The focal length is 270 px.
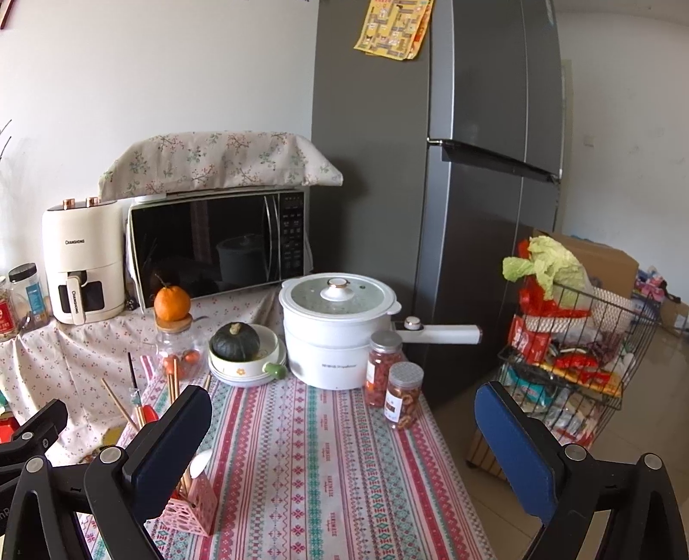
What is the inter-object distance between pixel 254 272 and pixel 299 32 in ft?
3.072

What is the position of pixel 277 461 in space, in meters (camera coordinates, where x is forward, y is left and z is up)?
(0.462, 0.114, -0.283)

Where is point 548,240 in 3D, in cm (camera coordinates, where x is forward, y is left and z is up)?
(45.5, -34.3, 8.3)

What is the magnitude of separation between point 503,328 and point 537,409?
630 mm

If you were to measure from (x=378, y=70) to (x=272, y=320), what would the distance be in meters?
0.804

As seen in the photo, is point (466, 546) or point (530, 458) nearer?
point (530, 458)

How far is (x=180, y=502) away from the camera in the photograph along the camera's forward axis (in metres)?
0.266

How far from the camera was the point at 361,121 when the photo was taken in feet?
2.810

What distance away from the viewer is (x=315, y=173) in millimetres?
773

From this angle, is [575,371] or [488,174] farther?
[488,174]

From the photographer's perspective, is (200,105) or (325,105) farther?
(325,105)

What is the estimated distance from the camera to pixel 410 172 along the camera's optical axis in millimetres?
755

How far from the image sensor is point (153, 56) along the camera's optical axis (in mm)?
670

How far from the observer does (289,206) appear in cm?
80.7

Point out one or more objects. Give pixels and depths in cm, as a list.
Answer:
- white pot (338, 332): 56.9 cm
- squash bowl (246, 366): 59.6 cm

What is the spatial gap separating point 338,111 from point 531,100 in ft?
2.223

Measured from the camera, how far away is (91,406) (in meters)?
0.624

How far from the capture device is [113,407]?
2.211 ft
